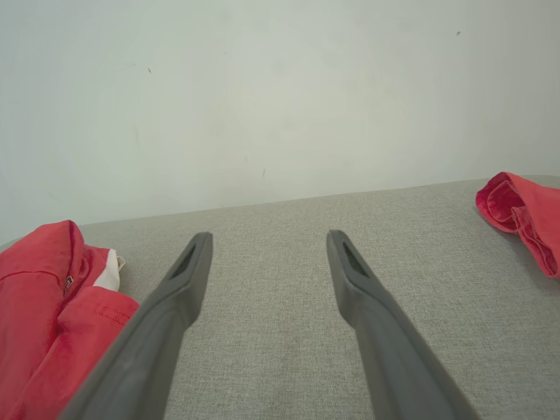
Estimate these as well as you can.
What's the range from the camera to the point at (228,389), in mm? 199
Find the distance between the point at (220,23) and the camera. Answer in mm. 520
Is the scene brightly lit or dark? Brightly lit
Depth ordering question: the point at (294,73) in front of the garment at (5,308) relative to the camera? No
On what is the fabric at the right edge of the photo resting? On a grey surface
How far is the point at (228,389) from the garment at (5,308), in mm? 176
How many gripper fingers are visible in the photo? Two
